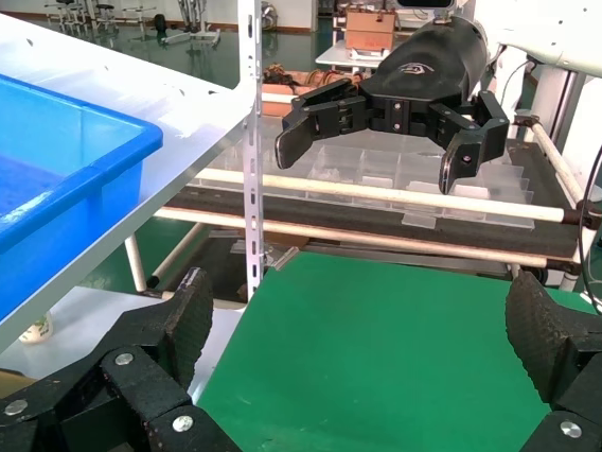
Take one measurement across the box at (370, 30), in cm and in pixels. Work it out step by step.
True size ≈ 30.6 cm
Opposite edges: (345, 29), (393, 32)
Size in the image = √((393 − 345)² + (32 − 29)²) = 48 px
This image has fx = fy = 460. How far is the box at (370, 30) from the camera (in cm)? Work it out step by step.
Distance = focal length × true size ÷ size in the image = 460 × 30.6 ÷ 48 = 293.2 cm
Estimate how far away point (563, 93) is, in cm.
161.1
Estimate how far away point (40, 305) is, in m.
0.284
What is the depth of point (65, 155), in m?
0.393
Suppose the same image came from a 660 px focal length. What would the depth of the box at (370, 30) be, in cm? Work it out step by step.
Distance = focal length × true size ÷ size in the image = 660 × 30.6 ÷ 48 = 420.8 cm
